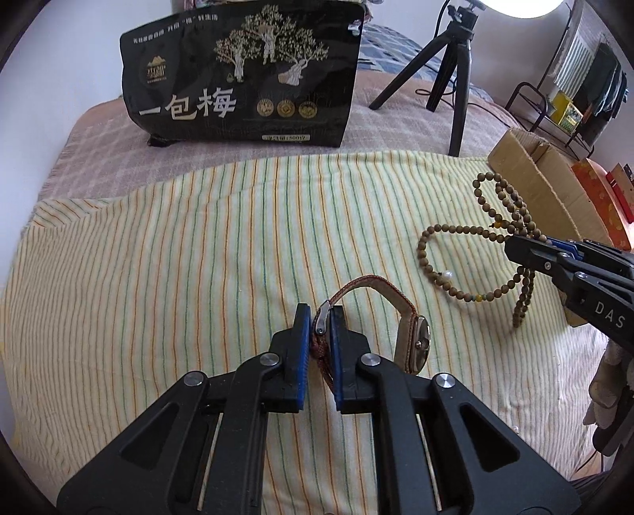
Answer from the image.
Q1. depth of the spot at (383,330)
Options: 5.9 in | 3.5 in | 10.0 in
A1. 5.9 in

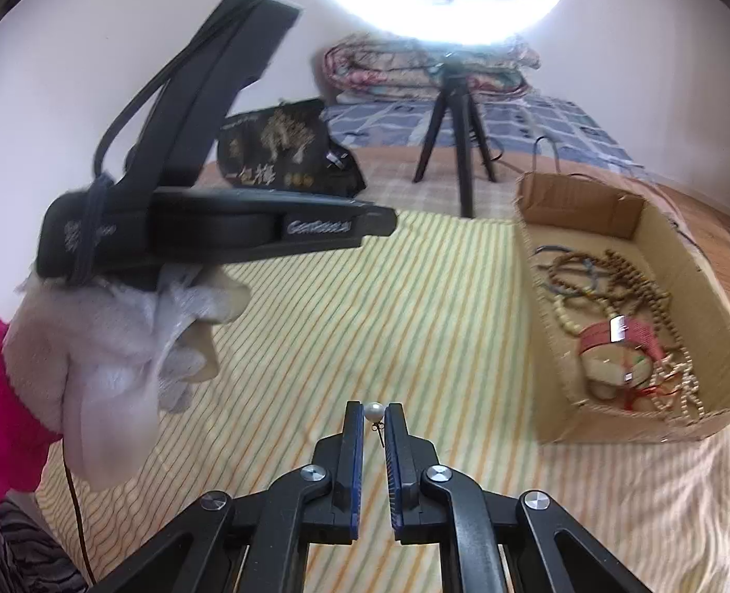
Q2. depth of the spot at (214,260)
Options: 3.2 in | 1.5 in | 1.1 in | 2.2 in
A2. 3.2 in

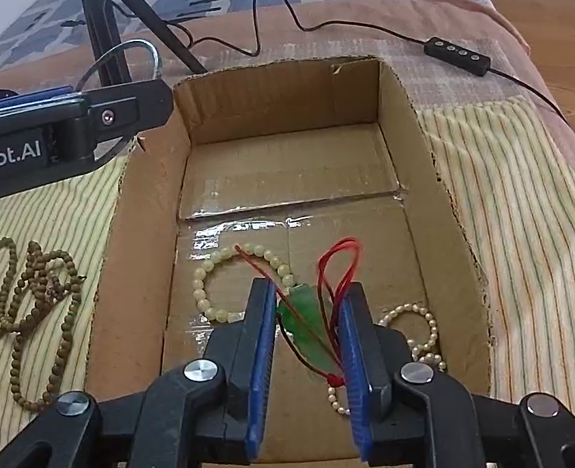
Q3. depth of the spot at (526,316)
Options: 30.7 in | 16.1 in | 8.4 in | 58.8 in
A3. 8.4 in

